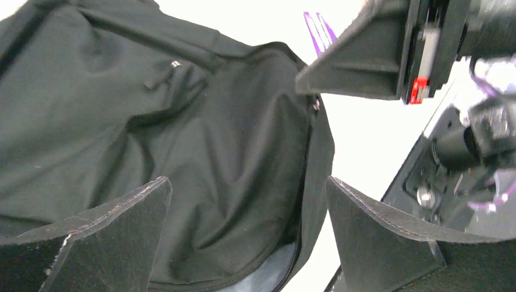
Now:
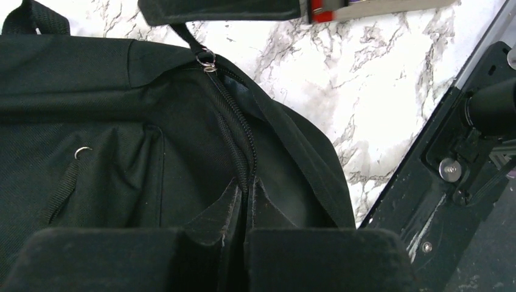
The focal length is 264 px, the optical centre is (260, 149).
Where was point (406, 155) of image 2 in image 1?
[391, 184]
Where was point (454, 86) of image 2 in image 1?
[423, 134]
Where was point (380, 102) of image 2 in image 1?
[368, 141]
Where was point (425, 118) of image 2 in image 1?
[403, 159]
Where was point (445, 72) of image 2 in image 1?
[416, 124]
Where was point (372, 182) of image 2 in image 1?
hidden
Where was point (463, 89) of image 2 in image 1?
[430, 137]
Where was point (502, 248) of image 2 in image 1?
hidden
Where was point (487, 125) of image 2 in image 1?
[450, 162]
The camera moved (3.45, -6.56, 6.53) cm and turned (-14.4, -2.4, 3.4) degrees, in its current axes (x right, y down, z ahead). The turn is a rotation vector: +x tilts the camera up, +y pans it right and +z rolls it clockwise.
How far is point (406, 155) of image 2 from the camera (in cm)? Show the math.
Same point in image 1: (391, 184)
Lens distortion: small
Corrected for the turn = (391, 184) rotated by (14.4, 2.4, -3.4) degrees = (405, 109)
Shift in y = 109 − 155 = -46 px
Pixels from centre = 109 − 149 = -40 px
Depth = (focal length × move down − pixels from centre × move ahead) / shift = (264 × (-6.56) − (-40) × 6.53) / (-46) = (-1731.84 − (-261.2)) / (-46) = -1470.64 / (-46) = 32.0 cm
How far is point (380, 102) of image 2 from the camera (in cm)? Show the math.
Same point in image 1: (368, 141)
Lens distortion: small
Corrected for the turn = (368, 141) rotated by (14.4, 2.4, -3.4) degrees = (384, 65)
Shift in y = 65 − 102 = -37 px
Pixels from centre = 65 − 149 = -84 px
Depth = (focal length × move down − pixels from centre × move ahead) / shift = (264 × (-6.56) − (-84) × 6.53) / (-37) = (-1731.84 − (-548.52)) / (-37) = -1183.32 / (-37) = 32.0 cm
